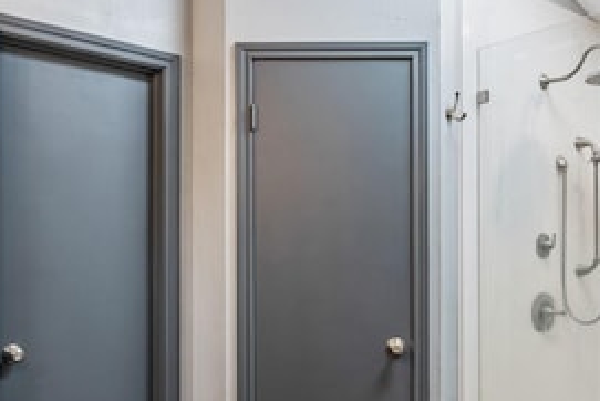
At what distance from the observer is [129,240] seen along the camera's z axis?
113 inches

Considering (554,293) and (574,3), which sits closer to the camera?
(554,293)

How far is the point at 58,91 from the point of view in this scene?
2782 mm

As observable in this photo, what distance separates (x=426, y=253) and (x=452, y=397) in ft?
1.73

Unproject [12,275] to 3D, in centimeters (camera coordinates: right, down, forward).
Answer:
(-96, 26, 261)

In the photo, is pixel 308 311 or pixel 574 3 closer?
pixel 308 311

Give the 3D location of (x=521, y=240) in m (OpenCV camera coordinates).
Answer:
(0.82, 0.15, 2.69)

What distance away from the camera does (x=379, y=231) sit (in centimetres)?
263

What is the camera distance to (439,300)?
2589 millimetres

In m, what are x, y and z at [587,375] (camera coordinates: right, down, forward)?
(1.02, 0.62, 2.53)

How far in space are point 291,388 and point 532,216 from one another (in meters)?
1.07

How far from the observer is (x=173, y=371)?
9.25ft

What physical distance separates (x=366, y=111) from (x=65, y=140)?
1.07 metres

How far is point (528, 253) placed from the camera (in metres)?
2.68

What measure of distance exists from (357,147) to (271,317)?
26.6 inches

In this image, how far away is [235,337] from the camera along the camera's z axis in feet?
8.73

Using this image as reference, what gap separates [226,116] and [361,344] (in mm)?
940

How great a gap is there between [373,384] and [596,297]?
849 mm

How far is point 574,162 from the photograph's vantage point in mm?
2636

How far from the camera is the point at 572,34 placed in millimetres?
2679
